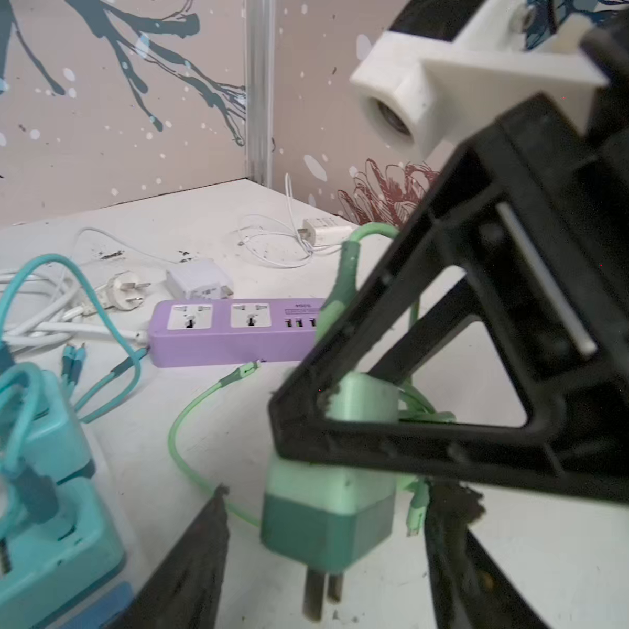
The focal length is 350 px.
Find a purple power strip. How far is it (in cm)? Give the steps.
Pixel: (197, 331)
Edges: (235, 299), (236, 363)
Apparent span = sqrt((236 - 235)^2 + (363 - 299)^2) = 64 px
Real span: about 5.5 cm
Depth = focal length * real span / apparent span = 350 * 5.5 / 64 = 30.1 cm
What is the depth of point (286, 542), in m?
0.089
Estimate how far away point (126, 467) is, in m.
0.222
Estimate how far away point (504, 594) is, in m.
0.063
